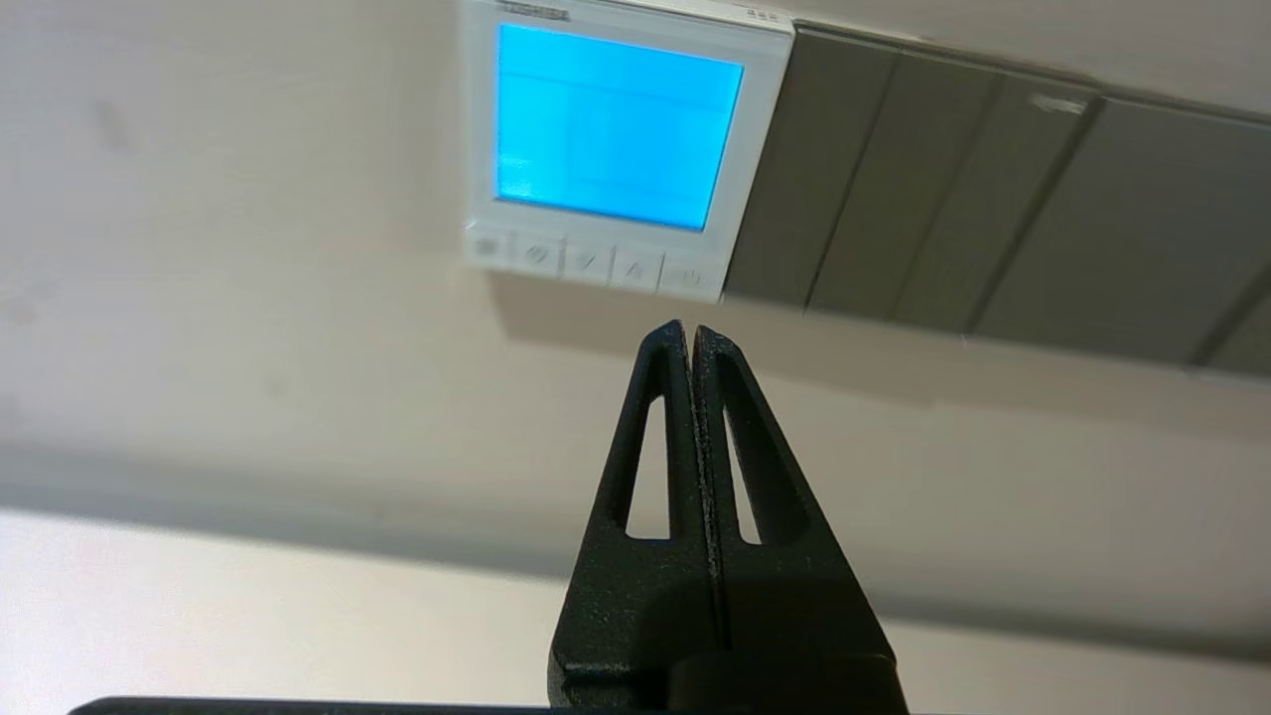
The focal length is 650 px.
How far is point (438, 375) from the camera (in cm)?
27.2
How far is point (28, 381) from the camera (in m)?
0.29
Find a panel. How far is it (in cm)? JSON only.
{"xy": [620, 138], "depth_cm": 18.6}
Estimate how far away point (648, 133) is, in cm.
18.5
